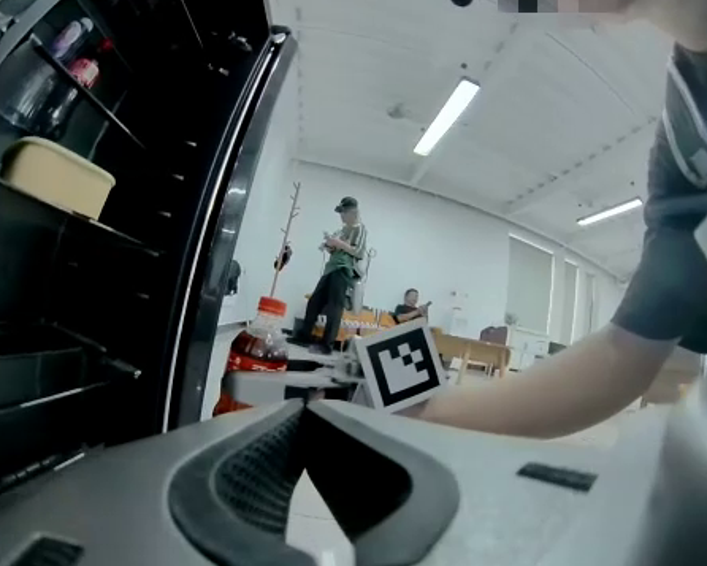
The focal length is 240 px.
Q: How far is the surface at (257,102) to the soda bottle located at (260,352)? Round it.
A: 0.46 m
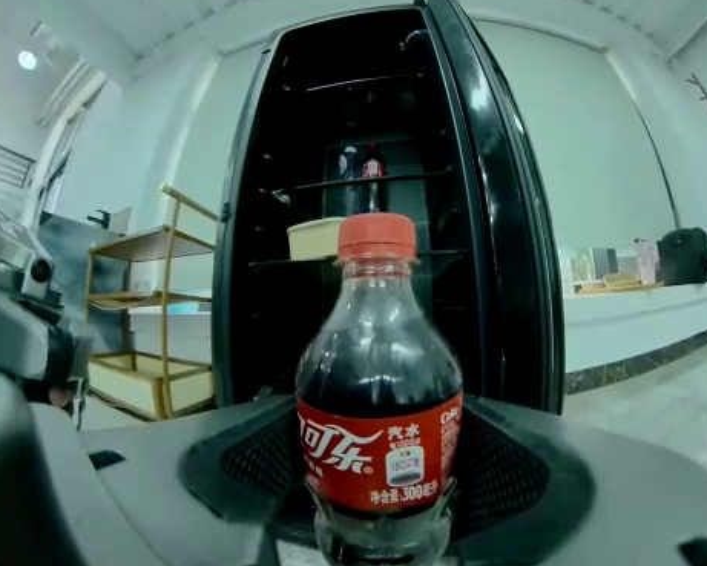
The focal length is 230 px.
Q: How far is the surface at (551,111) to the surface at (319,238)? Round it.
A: 1.66 m
